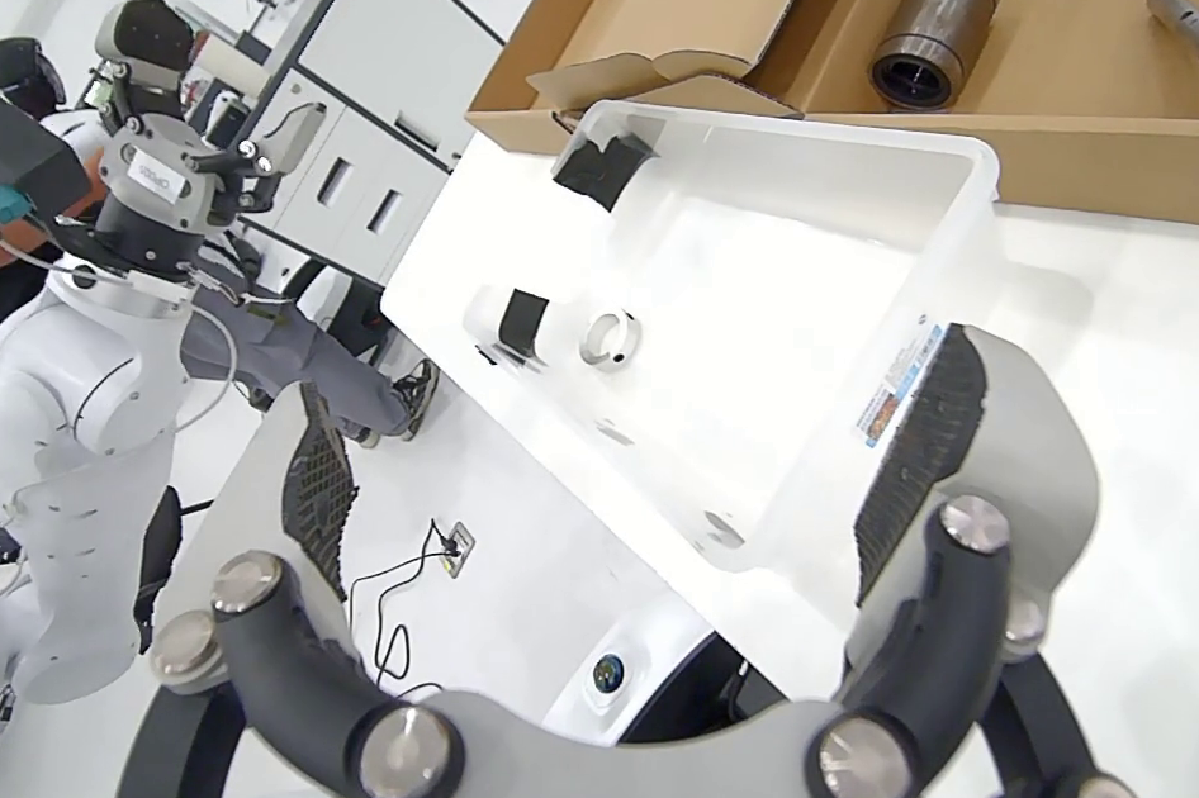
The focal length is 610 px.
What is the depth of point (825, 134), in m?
0.290
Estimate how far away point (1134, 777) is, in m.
0.201
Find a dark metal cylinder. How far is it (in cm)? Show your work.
Location: (933, 41)
Opposite edges: (895, 12), (978, 54)
Size in the image = sqrt((978 - 895)^2 + (54 - 12)^2) = 93 px
Actual size ≈ 5.5 cm
Depth = focal length * actual size / size in the image = 610 * 5.5 / 93 = 36.1 cm
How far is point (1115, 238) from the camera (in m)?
0.272
